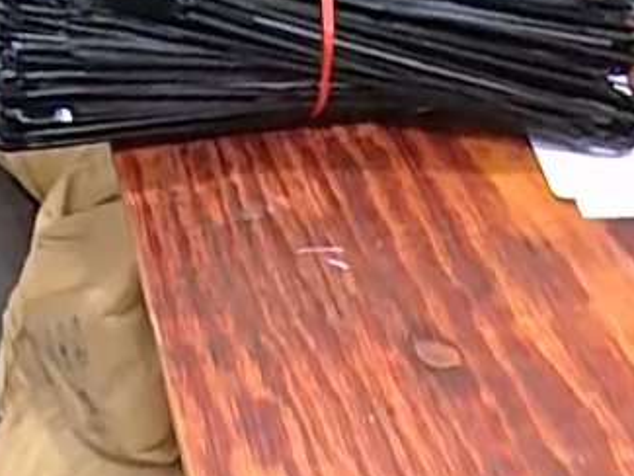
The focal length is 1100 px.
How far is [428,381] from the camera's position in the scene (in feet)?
1.59

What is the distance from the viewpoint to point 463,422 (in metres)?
0.47

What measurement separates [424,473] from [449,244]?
134 millimetres

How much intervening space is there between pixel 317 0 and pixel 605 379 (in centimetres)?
23.1

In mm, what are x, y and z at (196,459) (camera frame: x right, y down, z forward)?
(-48, 88, 446)

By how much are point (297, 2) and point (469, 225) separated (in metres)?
0.14

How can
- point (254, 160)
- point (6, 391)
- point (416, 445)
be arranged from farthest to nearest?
point (6, 391), point (254, 160), point (416, 445)

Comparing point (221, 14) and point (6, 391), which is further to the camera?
point (6, 391)

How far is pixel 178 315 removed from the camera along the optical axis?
504 millimetres

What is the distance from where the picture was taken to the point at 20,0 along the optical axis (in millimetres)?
532

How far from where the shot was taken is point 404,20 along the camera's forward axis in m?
0.55

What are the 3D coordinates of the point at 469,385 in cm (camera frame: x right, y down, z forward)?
(6.7, 6.5, 48.5)

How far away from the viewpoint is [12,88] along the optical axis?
524mm

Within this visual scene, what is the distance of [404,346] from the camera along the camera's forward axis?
0.50 metres

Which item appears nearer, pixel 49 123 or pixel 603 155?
pixel 49 123

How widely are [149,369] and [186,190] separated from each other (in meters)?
0.32

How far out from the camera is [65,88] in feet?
1.78

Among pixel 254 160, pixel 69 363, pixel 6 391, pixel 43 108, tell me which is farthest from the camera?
pixel 6 391

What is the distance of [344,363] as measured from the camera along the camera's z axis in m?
0.49

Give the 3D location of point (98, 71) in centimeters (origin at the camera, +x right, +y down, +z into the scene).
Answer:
(-10.9, -8.3, 54.3)

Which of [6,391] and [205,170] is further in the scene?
[6,391]

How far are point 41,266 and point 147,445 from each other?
355 mm

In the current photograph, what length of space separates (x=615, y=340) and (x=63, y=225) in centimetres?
75.9
